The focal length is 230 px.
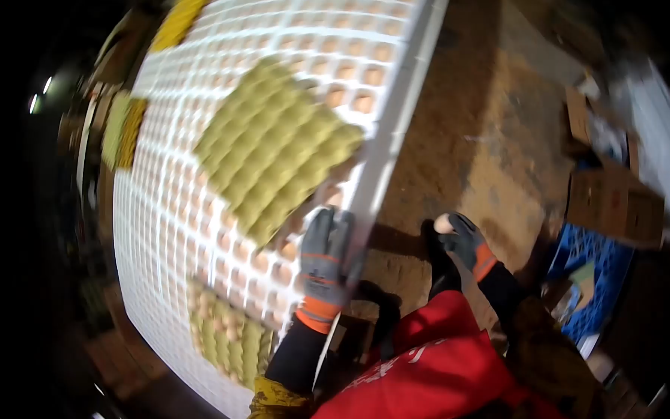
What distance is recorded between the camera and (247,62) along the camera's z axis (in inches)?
17.89

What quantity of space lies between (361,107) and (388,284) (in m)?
1.089

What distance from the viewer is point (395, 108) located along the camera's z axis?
421 millimetres

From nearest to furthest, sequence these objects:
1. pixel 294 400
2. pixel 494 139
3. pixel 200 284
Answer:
1. pixel 294 400
2. pixel 200 284
3. pixel 494 139

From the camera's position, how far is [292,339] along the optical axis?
1.043 ft

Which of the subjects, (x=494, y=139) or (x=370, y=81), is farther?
(x=494, y=139)

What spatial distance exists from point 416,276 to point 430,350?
1051mm

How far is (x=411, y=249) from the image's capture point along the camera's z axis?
121.4 centimetres

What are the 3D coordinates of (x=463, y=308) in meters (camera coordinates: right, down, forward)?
(0.361, 0.284, 0.539)

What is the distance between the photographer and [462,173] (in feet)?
3.677

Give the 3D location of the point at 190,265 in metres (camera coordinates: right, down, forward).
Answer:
(-0.423, 0.154, 0.557)

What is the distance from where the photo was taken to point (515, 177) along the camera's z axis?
1.018m

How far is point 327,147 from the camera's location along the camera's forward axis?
1.209ft

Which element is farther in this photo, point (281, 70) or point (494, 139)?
point (494, 139)

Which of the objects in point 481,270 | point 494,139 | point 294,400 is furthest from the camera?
point 494,139

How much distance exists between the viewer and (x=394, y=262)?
124.3cm

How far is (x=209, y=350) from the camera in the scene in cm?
53.6

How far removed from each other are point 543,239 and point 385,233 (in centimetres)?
105.1

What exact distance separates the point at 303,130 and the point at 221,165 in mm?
201

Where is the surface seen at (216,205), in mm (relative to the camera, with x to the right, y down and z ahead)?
(-288, -12, 507)

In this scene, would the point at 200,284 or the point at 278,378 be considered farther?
the point at 200,284

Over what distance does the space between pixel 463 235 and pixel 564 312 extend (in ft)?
3.966

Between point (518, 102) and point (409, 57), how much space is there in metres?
1.182
